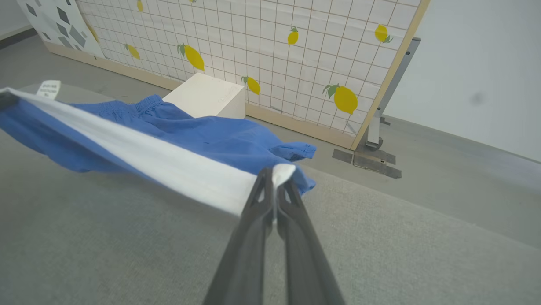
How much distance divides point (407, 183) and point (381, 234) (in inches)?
23.82

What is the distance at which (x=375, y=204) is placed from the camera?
29.3cm

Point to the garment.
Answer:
(195, 133)

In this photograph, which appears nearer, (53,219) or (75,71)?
(53,219)

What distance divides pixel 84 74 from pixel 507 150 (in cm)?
192.2

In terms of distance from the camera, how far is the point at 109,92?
1.01 metres

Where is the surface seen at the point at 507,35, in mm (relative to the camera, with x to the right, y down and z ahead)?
(645, -318, 565)

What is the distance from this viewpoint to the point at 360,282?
0.714 feet

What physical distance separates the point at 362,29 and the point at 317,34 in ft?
0.39

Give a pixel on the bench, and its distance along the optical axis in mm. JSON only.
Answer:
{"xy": [116, 260], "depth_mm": 212}

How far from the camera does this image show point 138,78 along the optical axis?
42.07 inches

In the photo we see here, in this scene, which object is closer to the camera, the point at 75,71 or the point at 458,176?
the point at 458,176

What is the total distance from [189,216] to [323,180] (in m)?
0.19

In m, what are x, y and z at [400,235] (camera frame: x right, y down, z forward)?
(0.156, 0.099, 0.260)

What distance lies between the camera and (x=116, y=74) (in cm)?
111.2

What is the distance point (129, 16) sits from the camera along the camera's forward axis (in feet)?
2.68

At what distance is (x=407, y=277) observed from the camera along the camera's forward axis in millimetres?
225

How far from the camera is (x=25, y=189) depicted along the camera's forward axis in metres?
0.26
